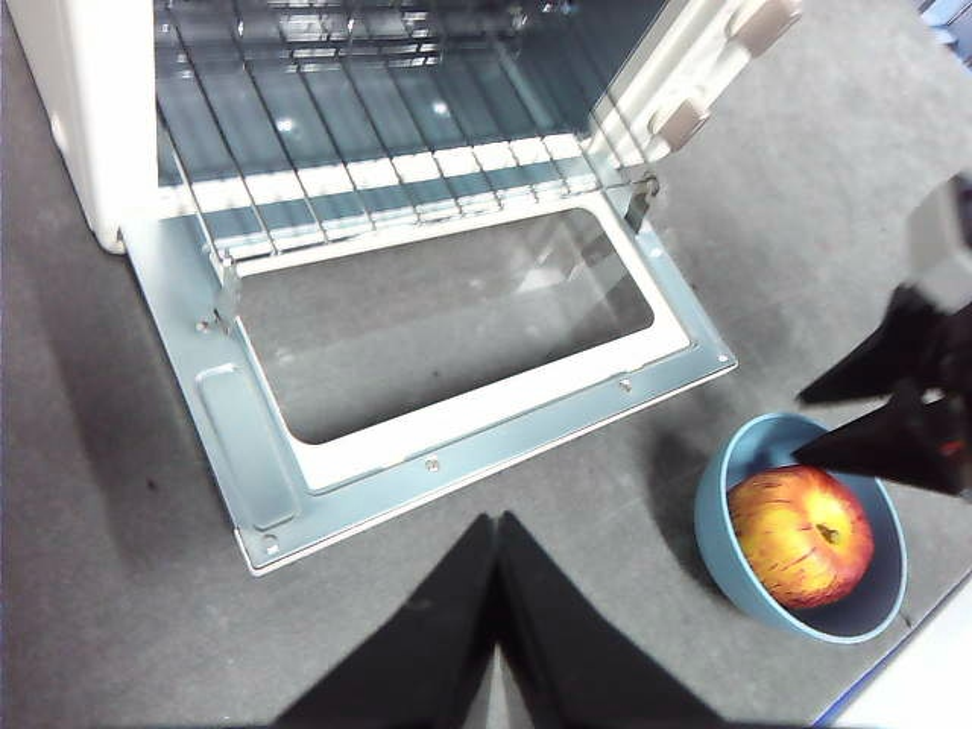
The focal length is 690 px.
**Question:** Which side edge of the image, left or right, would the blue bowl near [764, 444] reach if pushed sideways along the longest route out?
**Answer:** Left

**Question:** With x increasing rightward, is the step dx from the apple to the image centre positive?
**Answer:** No

